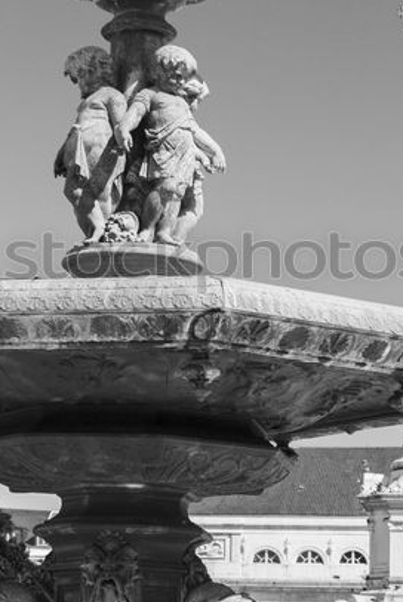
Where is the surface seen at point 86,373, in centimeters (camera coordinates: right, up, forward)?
(-47, -30, 806)

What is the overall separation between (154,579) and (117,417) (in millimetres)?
752

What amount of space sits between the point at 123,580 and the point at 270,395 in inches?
40.9

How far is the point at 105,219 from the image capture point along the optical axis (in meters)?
9.11

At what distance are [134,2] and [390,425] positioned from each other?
2.43m

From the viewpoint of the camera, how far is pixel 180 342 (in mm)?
7430

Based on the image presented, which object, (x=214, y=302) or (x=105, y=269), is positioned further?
(x=105, y=269)

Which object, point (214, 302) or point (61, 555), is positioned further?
point (61, 555)

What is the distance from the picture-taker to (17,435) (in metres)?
8.77

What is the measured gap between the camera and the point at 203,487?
30.9ft

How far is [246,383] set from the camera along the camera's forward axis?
828cm

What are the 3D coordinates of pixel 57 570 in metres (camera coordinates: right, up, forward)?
(-0.65, -1.21, 8.89)

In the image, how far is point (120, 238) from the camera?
9024 millimetres

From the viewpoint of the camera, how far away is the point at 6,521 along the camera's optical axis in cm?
4487

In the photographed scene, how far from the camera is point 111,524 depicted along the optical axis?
8939 mm

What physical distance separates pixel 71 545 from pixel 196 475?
65 centimetres

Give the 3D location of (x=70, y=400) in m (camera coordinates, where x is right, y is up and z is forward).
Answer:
(-0.57, -0.43, 8.58)

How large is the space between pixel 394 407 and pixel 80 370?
1.65 meters

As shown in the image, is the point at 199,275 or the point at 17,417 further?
the point at 17,417

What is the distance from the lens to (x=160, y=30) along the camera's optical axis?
31.4 ft

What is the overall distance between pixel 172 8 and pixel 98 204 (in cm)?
120
